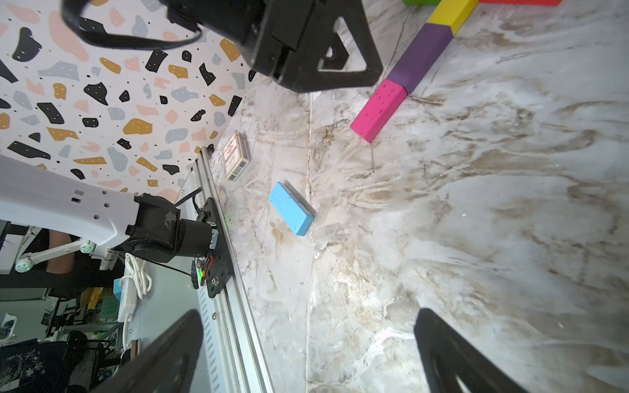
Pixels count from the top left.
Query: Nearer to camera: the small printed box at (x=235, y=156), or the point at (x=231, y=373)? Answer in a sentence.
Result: Pretty sure it's the point at (x=231, y=373).
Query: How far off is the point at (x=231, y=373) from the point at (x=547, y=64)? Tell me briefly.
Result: Estimated: 45.1 cm.
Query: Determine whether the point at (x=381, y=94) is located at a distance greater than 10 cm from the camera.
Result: Yes.
